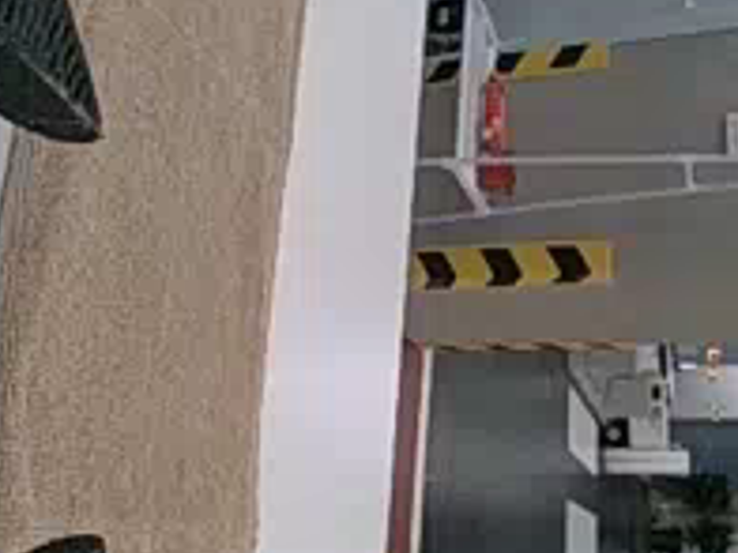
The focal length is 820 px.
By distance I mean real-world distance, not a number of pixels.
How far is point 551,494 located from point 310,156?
5.723 metres

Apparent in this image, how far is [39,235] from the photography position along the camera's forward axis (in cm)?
27.4

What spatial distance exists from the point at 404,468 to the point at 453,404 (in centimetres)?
69.9

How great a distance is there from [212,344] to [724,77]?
218.4cm

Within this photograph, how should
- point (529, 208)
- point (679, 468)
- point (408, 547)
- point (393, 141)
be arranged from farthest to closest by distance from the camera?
point (679, 468), point (408, 547), point (529, 208), point (393, 141)

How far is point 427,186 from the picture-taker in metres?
2.352

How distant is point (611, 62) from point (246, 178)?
216.0 centimetres

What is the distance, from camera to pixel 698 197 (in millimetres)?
2094

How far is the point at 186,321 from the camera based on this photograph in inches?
13.55

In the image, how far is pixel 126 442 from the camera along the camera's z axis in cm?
30.4

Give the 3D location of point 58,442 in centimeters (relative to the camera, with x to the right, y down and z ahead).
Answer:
(-10.2, 5.5, 27.3)

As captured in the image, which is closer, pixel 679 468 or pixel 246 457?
pixel 246 457

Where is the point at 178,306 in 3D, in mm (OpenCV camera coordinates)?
(-77, 13, 341)

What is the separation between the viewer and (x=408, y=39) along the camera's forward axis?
0.654 metres

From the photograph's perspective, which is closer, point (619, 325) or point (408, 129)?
point (408, 129)

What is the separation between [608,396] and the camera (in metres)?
8.198

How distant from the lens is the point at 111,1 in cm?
31.5

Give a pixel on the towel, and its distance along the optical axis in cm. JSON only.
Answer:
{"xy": [160, 340], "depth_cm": 32.7}
